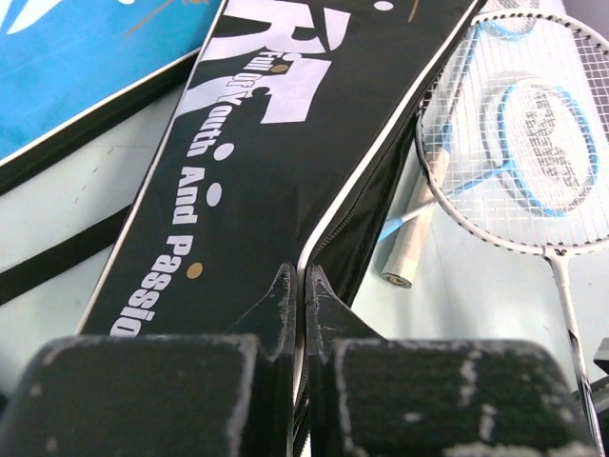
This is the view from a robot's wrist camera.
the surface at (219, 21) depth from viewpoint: 30 cm
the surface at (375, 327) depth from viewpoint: 34 cm
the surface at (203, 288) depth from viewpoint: 17 cm
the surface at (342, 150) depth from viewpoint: 19 cm
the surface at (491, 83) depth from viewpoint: 51 cm
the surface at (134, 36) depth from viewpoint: 30 cm
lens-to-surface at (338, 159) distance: 18 cm
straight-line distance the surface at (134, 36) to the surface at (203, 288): 24 cm
